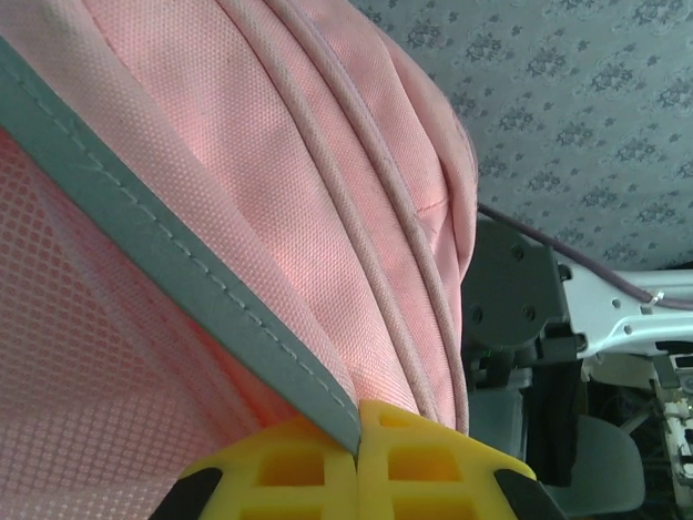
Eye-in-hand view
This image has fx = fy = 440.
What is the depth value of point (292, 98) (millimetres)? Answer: Looks like 102 mm.
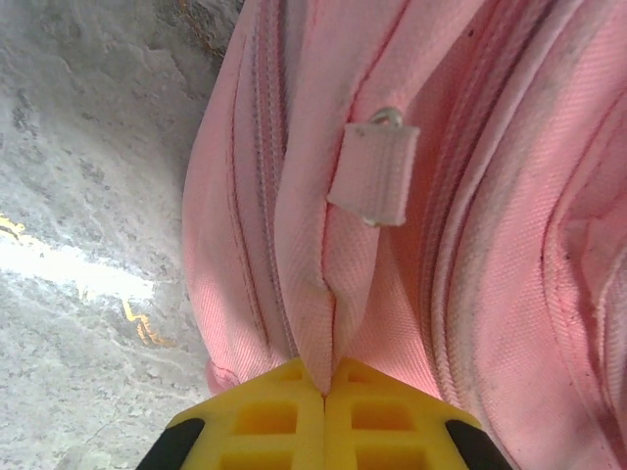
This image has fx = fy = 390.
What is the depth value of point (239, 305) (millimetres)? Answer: Looks like 108 mm.
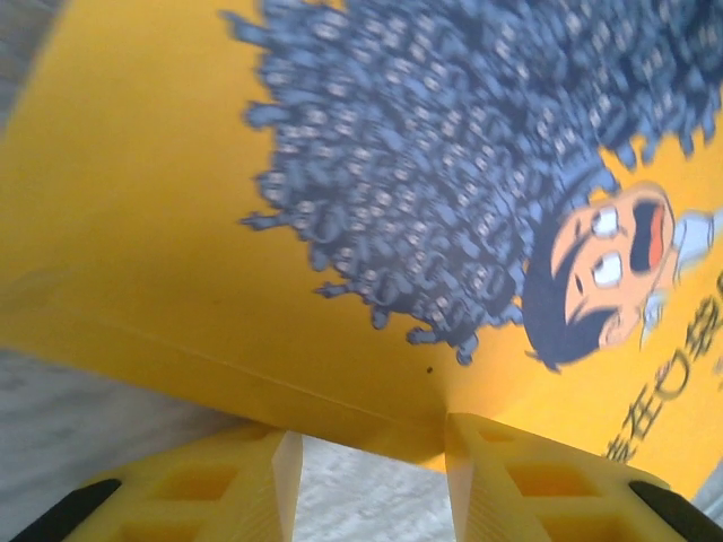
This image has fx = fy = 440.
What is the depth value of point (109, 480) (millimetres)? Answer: Looks like 64 mm.
